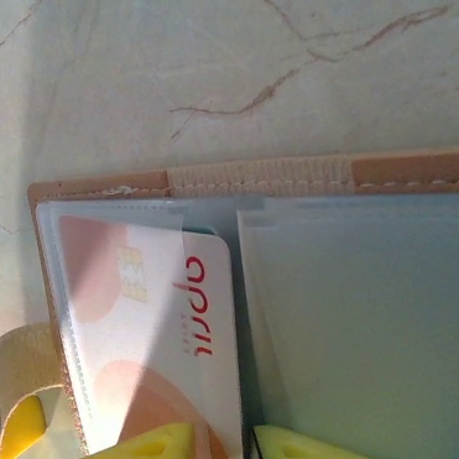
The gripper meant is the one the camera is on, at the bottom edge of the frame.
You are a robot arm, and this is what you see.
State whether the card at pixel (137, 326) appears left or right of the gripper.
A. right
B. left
B. left
